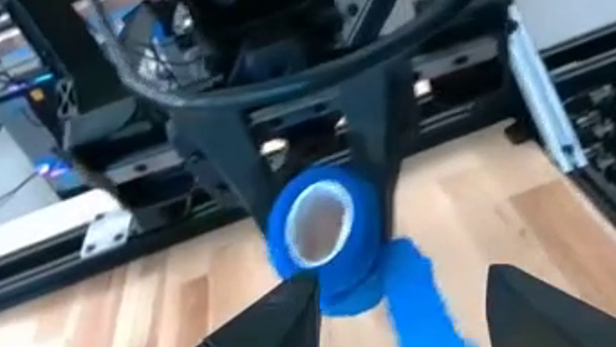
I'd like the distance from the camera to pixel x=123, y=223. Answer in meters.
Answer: 0.612 meters or so.
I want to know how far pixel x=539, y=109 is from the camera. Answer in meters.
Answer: 0.482 meters from the camera.
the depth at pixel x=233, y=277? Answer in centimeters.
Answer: It's roughly 51.5 centimeters from the lens.
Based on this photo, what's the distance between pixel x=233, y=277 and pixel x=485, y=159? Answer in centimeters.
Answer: It comes to 24.7 centimeters.
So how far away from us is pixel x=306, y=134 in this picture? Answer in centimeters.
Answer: Its depth is about 25.3 centimeters.
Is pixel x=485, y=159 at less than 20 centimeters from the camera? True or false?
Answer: false
